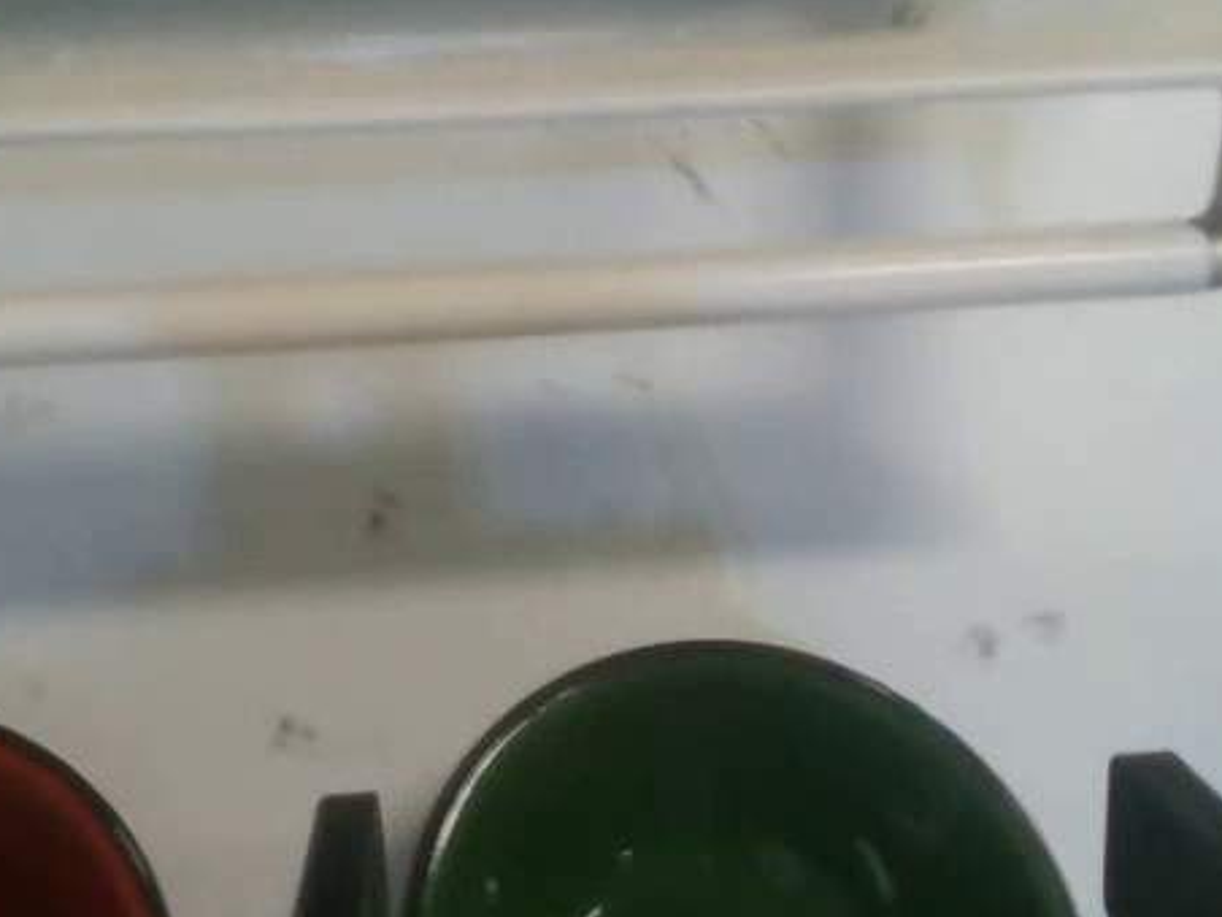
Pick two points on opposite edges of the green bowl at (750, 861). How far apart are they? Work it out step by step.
Physical span ≈ 15.3 cm
Edge pixels: (410, 891), (1044, 849)
Span in the image = √((1044 − 410)² + (891 − 849)²) = 635 px
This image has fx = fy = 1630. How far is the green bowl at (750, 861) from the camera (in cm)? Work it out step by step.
Depth = focal length × physical span / span in the image = 1630 × 15.3 / 635 = 39.3 cm
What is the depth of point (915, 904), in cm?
41.3
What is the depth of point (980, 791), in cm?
40.4
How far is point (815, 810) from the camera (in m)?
0.42
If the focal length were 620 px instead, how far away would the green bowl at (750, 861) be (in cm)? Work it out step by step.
Depth = focal length × physical span / span in the image = 620 × 15.3 / 635 = 14.9 cm
